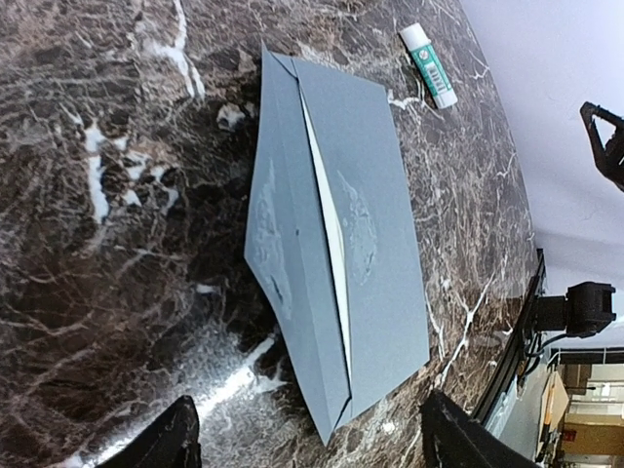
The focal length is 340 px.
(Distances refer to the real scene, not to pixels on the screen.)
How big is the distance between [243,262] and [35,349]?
9.6 centimetres

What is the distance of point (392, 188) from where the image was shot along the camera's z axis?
22.3 centimetres

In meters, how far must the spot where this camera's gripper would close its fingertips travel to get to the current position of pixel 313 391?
0.06

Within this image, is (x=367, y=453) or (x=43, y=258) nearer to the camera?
(x=43, y=258)

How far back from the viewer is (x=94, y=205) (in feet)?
0.36

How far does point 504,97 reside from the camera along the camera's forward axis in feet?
1.93

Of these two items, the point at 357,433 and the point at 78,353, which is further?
the point at 357,433

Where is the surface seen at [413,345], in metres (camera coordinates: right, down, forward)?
(0.080, 0.080, 0.225)

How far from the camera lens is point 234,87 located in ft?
0.51

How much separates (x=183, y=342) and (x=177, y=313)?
0.01m

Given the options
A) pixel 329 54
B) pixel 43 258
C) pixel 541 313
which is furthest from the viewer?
pixel 541 313

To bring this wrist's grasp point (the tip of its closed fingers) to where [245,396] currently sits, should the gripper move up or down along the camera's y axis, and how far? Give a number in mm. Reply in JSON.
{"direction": "down", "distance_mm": 20}

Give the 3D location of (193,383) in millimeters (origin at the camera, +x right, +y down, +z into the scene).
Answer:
(-46, 62, 126)

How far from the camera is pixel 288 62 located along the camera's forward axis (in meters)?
0.18

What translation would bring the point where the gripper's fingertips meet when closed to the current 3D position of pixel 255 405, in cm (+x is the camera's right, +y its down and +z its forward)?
(-2.5, 2.6, 5.1)

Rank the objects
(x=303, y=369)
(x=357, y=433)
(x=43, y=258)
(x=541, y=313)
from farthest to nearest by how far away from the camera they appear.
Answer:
(x=541, y=313), (x=357, y=433), (x=303, y=369), (x=43, y=258)

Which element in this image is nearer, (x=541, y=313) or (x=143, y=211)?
(x=143, y=211)

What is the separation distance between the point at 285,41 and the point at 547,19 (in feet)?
2.17

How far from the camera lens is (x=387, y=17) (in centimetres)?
27.7

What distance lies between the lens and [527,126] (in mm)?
572

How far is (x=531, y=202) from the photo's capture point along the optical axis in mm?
617

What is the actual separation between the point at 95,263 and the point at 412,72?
0.31 m

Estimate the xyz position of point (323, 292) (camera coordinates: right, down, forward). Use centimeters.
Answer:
(1.0, 3.0, 17.5)

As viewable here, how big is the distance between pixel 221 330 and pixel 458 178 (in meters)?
0.29

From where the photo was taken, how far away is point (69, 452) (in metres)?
0.09

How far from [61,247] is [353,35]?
0.800ft

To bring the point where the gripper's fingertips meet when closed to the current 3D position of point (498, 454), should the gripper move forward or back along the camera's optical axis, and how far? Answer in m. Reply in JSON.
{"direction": "back", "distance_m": 0.039}
